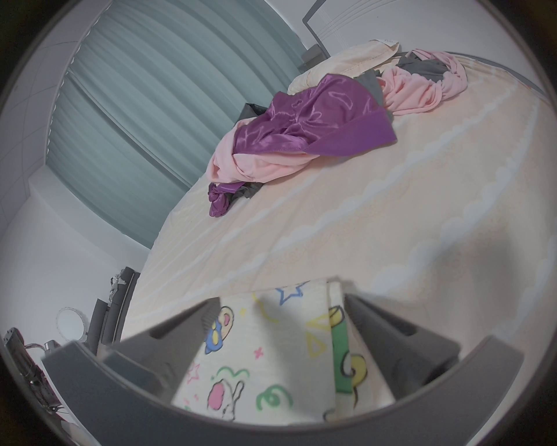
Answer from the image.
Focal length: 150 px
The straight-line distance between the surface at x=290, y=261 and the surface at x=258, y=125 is 22.3 centimeters.
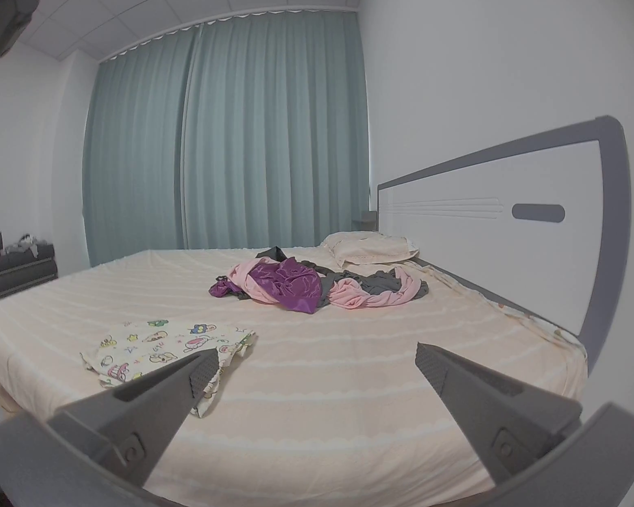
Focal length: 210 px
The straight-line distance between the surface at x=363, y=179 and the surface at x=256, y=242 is 114.4 centimeters.
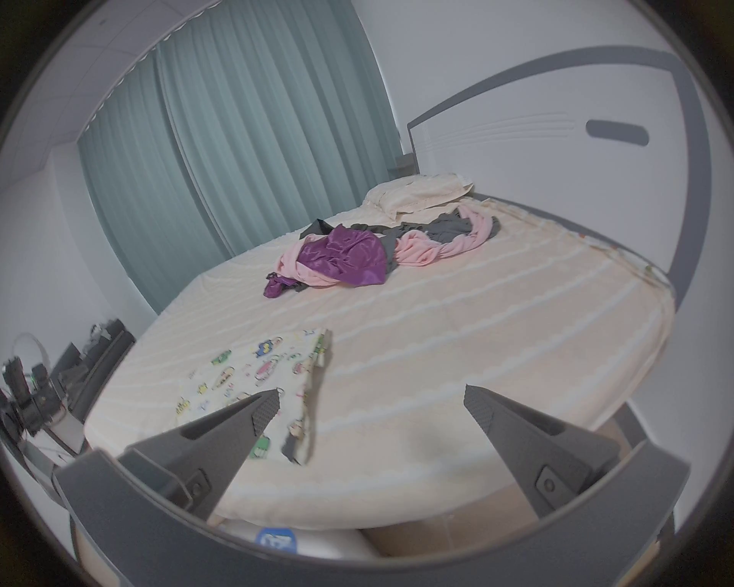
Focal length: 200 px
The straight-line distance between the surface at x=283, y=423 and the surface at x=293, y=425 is 1.5 centimeters.
